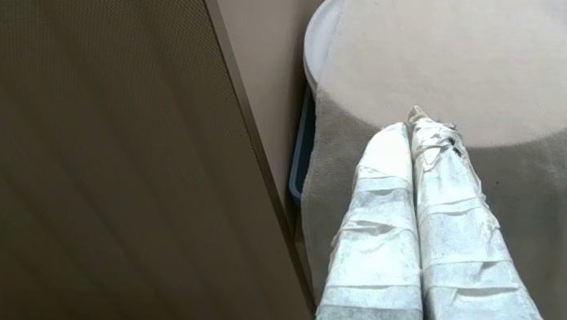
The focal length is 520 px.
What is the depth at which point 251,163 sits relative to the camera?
317mm

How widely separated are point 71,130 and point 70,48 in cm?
5.9

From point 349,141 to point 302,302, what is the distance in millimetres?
157

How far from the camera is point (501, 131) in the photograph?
0.323 metres

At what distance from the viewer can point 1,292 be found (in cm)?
47.3

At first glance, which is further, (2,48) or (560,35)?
(560,35)

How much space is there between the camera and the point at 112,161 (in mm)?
332

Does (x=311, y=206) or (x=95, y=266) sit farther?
(x=95, y=266)

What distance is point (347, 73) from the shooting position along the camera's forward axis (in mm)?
379

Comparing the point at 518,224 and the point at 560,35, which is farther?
the point at 560,35

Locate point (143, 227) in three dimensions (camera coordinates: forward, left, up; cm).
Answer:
(37.9, 9.5, -4.7)

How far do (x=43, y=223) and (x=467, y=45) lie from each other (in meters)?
0.333

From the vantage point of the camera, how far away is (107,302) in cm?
46.9

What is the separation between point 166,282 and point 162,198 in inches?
4.27

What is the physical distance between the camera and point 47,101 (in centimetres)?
30.4

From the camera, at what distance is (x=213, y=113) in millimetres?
292

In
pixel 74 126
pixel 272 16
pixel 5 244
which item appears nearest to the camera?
pixel 74 126

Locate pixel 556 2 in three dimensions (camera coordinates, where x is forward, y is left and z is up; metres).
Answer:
(0.410, -0.231, 0.134)

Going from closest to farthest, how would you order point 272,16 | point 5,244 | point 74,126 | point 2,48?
point 2,48 → point 74,126 → point 272,16 → point 5,244

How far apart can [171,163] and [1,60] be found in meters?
0.100

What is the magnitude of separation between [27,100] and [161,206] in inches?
3.97

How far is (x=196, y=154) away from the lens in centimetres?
31.7

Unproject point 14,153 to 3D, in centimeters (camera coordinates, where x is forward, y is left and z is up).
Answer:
(34.0, 15.9, 0.3)
